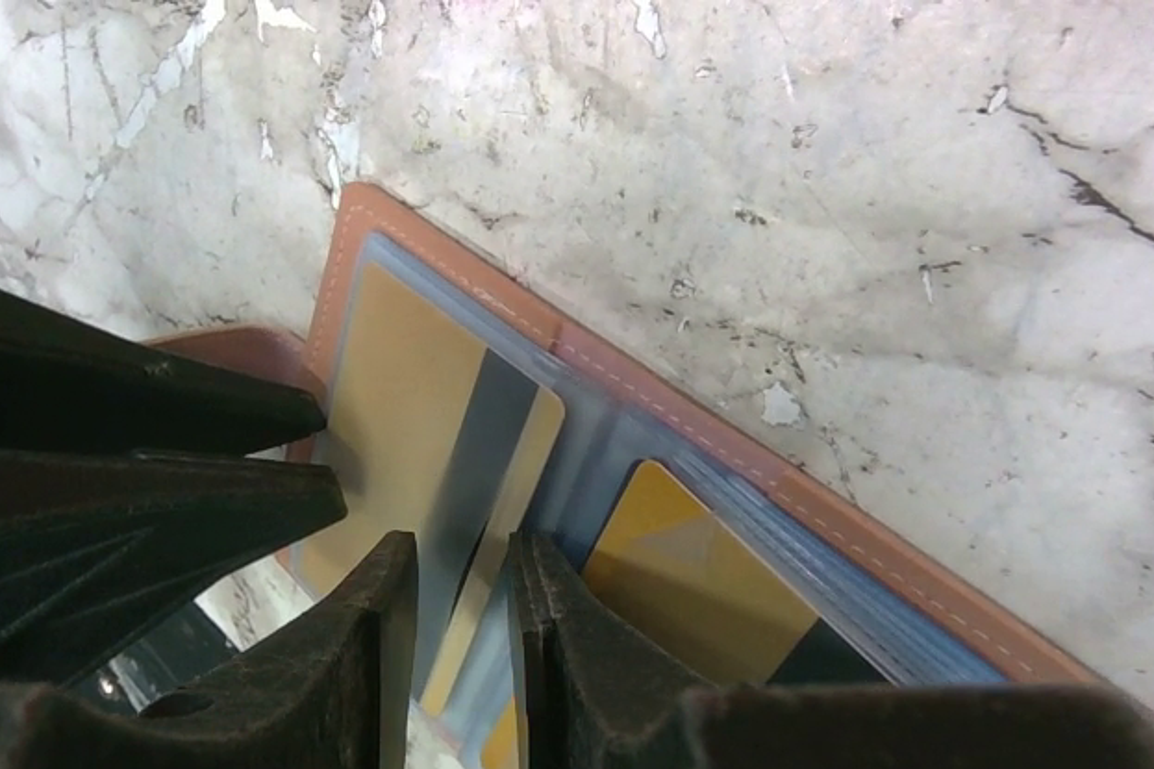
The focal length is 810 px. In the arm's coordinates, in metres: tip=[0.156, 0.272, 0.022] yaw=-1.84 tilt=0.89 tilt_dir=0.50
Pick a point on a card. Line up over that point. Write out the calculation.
Card: at (434, 445)
Going straight down, the gripper lands at: (488, 538)
Gap right in the picture ≈ -0.014 m
Gap up in the picture ≈ 0.016 m
Picture right, in the arm's axes = (cos(yaw), sin(yaw)) = (cos(-1.84), sin(-1.84)) = (-0.266, -0.964)
Picture up, in the arm's axes = (-sin(yaw), cos(yaw)) = (0.964, -0.266)
Move = gap right * picture right + gap up * picture up = -0.014 * (-0.266, -0.964) + 0.016 * (0.964, -0.266) = (0.019, 0.009) m
New position = tip + move = (0.156, 0.272) + (0.019, 0.009) = (0.175, 0.281) m
Length of the move = sqrt(0.019^2 + 0.009^2) = 0.021 m
Lined up before moving (within 0.02 m)? 0.021 >= 0.02, so no
